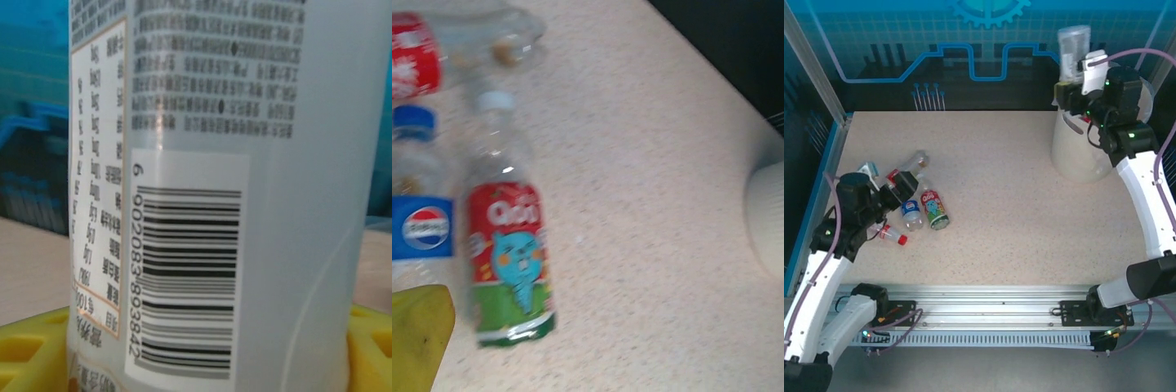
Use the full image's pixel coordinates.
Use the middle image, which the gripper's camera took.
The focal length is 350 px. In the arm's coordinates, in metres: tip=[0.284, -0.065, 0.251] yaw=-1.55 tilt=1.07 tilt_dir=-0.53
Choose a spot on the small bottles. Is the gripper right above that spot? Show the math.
Small bottles: pixel (506, 249)
Where the gripper would land: (406, 307)
Offset right in the picture ≈ 0.046 m
Offset up in the picture ≈ 0.042 m
Picture right, in the arm's axes = (cos(yaw), sin(yaw)) = (cos(-1.55), sin(-1.55)) = (0.021, -1.000)
Picture up, in the arm's axes = (-sin(yaw), cos(yaw)) = (1.000, 0.021)
Move = offset right × picture right + offset up × picture up = 0.046 × (0.021, -1.000) + 0.042 × (1.000, 0.021) = (0.043, -0.045) m
Target = tip + move = (0.284, -0.065) + (0.043, -0.045) = (0.327, -0.110) m
Length of the move = √(0.043² + (-0.045)²) = 0.062 m
Lined up (within 0.02 m)? 0.062 ≥ 0.02, so no
